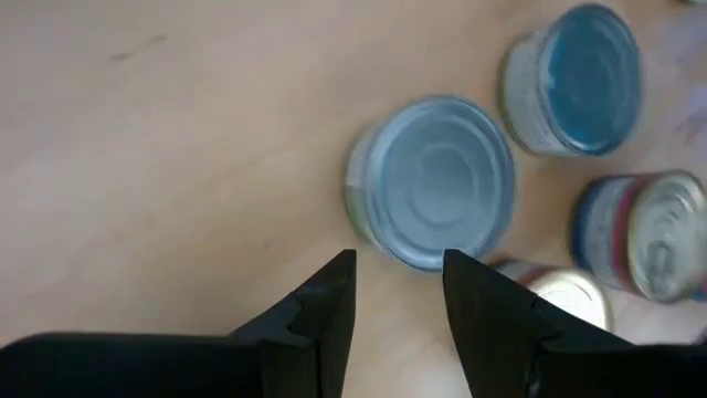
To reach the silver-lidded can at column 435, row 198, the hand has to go right.
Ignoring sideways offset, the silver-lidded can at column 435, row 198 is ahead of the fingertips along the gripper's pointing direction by 6.1 cm.
